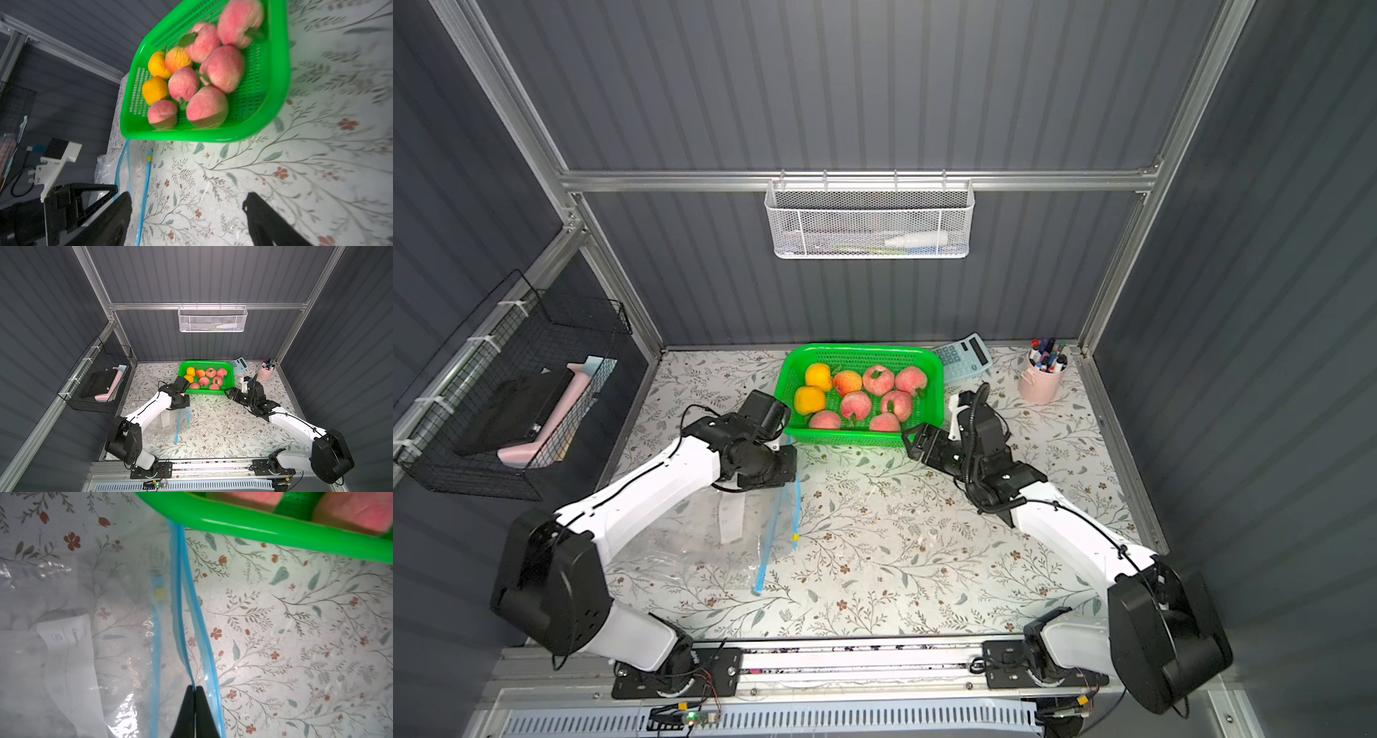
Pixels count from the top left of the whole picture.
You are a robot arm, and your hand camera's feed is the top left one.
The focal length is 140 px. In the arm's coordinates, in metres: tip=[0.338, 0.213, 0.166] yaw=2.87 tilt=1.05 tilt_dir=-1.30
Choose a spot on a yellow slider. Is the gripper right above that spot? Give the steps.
Yellow slider: pixel (149, 158)
Going straight down, the gripper lands at: (260, 189)
Error right in the picture ~ -0.288 m
Error up in the picture ~ 0.062 m
Picture right, in the arm's axes = (cos(yaw), sin(yaw)) = (cos(2.87), sin(2.87)) = (-0.963, 0.268)
Picture up, in the arm's axes = (-sin(yaw), cos(yaw)) = (-0.268, -0.963)
Move = error right * picture right + error up * picture up = -0.288 * (-0.963, 0.268) + 0.062 * (-0.268, -0.963) = (0.261, -0.137) m
Goal = tip + move = (0.338, 0.213) + (0.261, -0.137) = (0.599, 0.076) m
Distance to move = sqrt(0.261**2 + (-0.137)**2) = 0.295 m
Lined up (within 0.02 m)? 0.295 >= 0.02, so no
